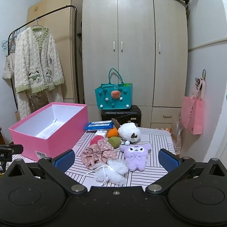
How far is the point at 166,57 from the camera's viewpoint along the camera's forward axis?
1.075 meters

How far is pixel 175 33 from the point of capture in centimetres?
96.7

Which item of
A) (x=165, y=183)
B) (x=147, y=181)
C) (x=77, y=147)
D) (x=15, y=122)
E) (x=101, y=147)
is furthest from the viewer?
(x=15, y=122)

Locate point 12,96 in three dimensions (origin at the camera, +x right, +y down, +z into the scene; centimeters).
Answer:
(-128.3, -24.4, 126.9)

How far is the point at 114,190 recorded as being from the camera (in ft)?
0.192

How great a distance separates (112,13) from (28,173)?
1322 millimetres

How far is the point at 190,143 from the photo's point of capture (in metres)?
1.001

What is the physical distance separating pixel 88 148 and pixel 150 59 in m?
1.024

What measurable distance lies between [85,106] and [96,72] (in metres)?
0.743

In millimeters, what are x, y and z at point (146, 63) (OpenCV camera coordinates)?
(301, -470, 1117)

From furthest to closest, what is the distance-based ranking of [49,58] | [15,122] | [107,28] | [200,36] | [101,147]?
[15,122], [49,58], [107,28], [200,36], [101,147]

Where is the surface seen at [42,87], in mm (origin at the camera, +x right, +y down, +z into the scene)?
(-637, -236, 1031)

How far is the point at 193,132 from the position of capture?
810 mm

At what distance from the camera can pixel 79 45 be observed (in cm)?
132.0

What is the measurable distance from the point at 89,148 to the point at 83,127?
0.155 metres

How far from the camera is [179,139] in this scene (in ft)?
3.907

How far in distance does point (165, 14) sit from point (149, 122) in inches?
45.28

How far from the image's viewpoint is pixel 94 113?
4.420 feet

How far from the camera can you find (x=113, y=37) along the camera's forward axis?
41.35 inches

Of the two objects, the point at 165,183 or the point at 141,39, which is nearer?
the point at 165,183

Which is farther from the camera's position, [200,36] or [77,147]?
[200,36]

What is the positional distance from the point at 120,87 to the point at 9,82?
1.367m

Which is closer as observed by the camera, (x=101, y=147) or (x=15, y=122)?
(x=101, y=147)
